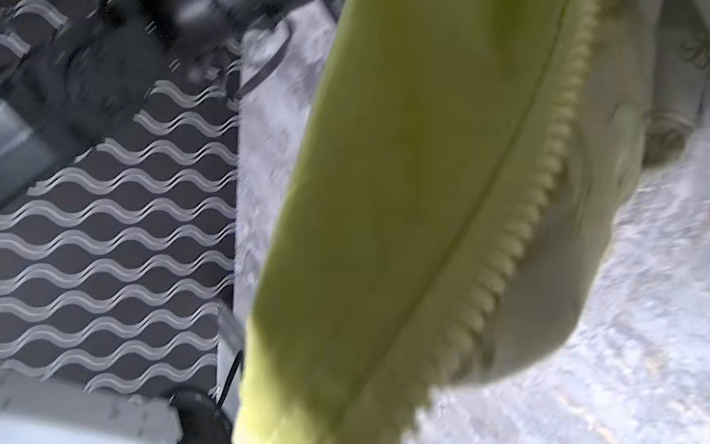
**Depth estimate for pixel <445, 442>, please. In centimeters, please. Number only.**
33.0

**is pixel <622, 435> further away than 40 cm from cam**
No

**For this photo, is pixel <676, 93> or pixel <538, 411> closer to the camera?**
pixel <676, 93>

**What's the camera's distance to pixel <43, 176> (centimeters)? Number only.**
27.9

